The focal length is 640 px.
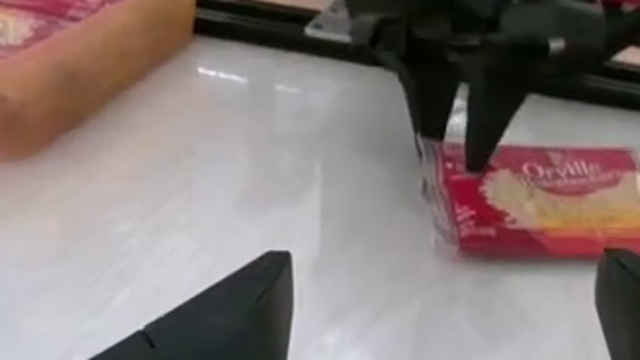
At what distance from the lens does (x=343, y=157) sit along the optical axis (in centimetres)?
42.2

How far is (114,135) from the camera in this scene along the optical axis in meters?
0.43

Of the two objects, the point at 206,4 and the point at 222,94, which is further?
the point at 206,4

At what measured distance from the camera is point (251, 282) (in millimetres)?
92

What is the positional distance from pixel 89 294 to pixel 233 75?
0.831 feet

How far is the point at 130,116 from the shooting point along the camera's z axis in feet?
1.50

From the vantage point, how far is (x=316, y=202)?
1.240ft

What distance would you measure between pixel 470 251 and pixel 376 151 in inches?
4.78

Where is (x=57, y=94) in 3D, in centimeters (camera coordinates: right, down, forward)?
(-16.1, -5.3, 41.1)

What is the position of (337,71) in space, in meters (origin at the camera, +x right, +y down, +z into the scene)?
(0.016, -0.092, 0.536)

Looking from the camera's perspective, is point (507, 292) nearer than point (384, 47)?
Yes

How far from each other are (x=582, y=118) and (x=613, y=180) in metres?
0.12

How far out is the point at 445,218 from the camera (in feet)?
1.17

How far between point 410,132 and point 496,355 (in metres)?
0.21

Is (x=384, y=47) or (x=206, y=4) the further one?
(x=206, y=4)

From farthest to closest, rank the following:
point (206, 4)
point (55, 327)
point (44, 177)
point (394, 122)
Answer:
point (206, 4) > point (394, 122) > point (44, 177) > point (55, 327)

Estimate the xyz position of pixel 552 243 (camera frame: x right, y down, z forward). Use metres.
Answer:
(0.125, 0.034, 0.329)

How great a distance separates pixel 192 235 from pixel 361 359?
0.398 ft

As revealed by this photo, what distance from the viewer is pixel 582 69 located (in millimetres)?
505

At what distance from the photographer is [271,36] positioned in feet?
1.87

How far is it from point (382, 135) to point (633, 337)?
0.36 m

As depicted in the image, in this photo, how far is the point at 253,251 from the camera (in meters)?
0.34

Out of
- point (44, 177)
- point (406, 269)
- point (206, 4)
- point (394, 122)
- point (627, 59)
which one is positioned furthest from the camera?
point (206, 4)
